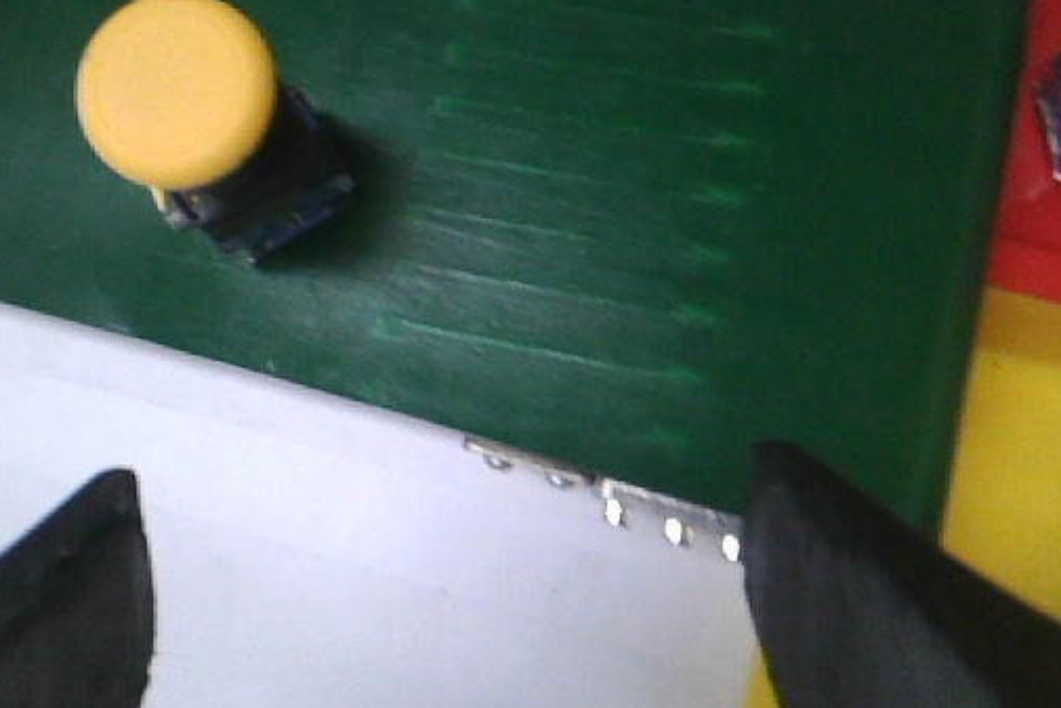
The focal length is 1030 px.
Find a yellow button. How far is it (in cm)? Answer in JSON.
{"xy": [175, 89], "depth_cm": 21.0}
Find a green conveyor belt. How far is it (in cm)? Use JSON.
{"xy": [675, 148], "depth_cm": 25.9}
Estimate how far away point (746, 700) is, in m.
0.298
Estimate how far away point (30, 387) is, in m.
0.337
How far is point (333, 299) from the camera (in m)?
0.260
